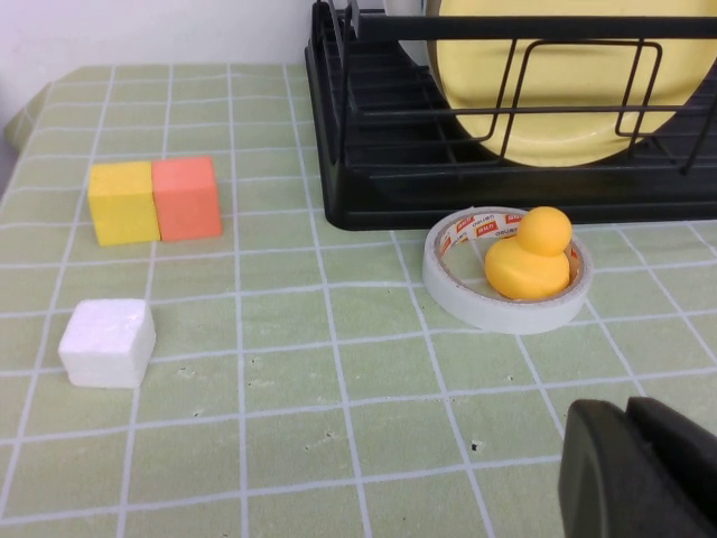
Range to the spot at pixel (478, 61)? 450 mm
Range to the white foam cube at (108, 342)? 322 mm
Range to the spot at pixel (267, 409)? 326 mm
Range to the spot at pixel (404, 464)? 305 mm
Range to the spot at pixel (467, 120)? 453 mm
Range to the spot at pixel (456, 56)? 448 mm
